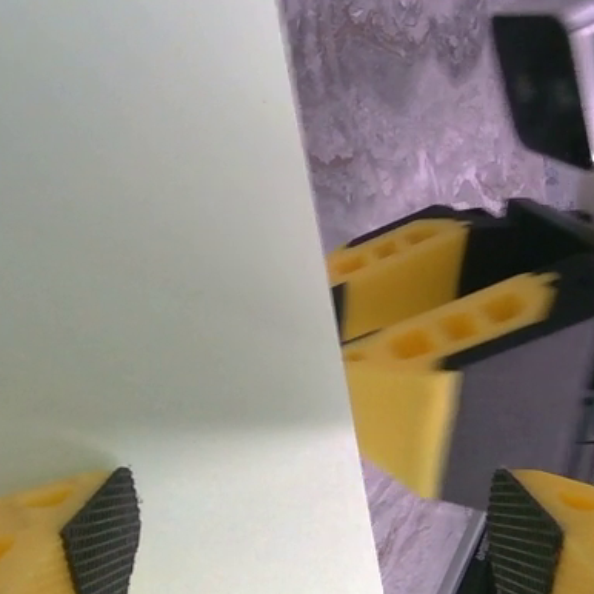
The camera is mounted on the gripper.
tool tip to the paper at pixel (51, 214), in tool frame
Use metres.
left 0.035, up 0.045, forward 0.006
